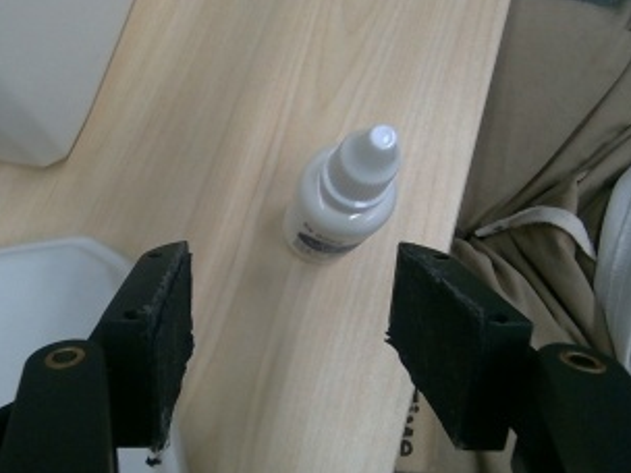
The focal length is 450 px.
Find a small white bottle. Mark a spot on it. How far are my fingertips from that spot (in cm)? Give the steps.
Where the fingertips would meet: pixel (291, 277), depth ≈ 11.4 cm
Small white bottle: pixel (339, 210), depth ≈ 13.0 cm
Ahead = object depth − fingertip depth = 13.0 − 11.4 = 1.6 cm
Right of the fingertips ≈ 1.5 cm
Down from the fingertips ≈ -1.8 cm
Total distance = √(ahead² + right² + down²) = √(1.6² + 1.5² + (-1.8)²) = 2.8 cm
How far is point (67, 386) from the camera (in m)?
0.061
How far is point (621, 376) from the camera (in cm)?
6.3
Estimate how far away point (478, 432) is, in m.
0.075
